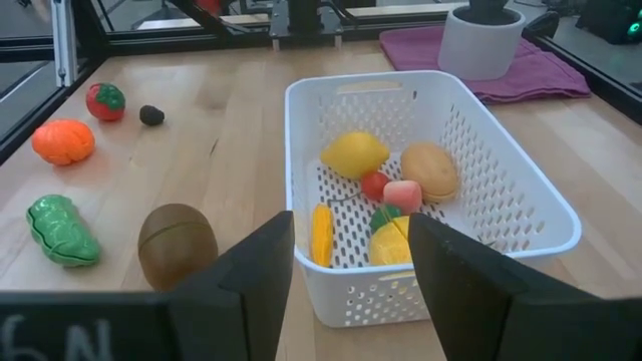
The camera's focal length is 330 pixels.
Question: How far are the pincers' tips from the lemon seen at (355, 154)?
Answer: 18.9 cm

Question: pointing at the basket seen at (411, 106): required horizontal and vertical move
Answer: Right by 7.6 cm / up by 1.1 cm

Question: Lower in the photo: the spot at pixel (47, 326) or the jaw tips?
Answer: The spot at pixel (47, 326)

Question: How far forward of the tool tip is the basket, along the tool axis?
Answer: 21.7 cm

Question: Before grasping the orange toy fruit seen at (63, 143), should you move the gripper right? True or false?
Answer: False

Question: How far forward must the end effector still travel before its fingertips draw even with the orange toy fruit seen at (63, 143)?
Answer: 22.9 cm

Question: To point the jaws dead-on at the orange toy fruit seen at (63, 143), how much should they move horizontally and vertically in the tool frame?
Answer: Left by 27.8 cm / down by 2.9 cm

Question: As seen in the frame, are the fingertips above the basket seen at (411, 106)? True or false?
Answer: False

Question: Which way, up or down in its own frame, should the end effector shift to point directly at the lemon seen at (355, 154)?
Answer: Down

